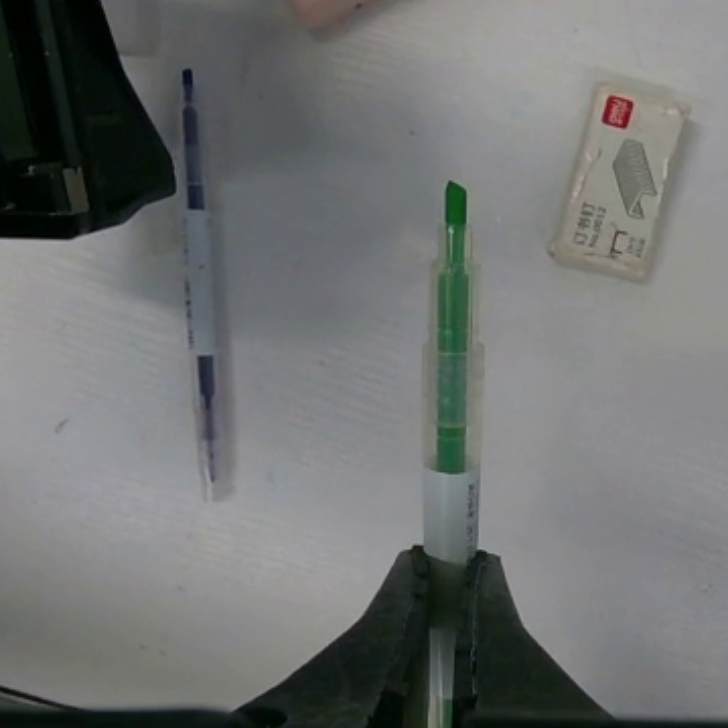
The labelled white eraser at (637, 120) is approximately 1in in width.
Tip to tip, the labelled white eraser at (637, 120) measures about 2in.
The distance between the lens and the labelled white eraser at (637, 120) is 10in.
